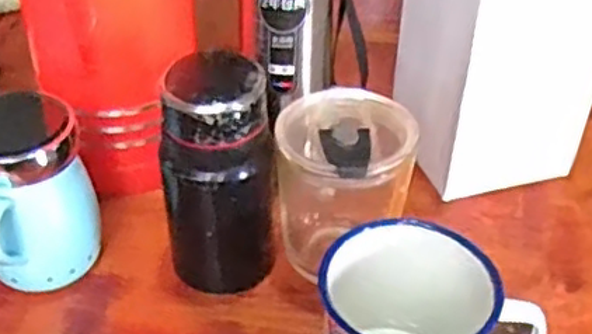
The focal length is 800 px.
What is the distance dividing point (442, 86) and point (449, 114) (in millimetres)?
20

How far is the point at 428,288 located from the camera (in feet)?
1.615

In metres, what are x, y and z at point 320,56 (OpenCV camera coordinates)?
(0.017, -0.078, 0.572)

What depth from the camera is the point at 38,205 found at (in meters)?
0.503

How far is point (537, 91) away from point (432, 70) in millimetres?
73

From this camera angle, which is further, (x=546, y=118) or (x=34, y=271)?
(x=546, y=118)

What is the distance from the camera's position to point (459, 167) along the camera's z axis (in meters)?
0.600

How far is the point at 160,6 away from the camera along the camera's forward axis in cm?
55.5

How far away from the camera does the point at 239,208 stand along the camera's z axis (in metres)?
0.525

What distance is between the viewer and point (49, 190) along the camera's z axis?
0.504m

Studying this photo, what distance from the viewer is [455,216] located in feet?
1.986

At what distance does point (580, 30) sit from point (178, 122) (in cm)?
27.7

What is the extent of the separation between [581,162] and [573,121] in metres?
0.056

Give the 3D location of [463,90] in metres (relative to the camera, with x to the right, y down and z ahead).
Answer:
(0.112, -0.052, 0.556)

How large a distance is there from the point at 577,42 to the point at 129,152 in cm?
32.7

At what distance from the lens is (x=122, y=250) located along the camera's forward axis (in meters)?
0.580

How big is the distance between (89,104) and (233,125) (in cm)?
16.0

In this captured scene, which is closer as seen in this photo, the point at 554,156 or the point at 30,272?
the point at 30,272

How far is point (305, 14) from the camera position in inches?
21.30

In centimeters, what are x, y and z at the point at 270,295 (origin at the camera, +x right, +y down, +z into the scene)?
(-1.8, 8.8, 55.0)
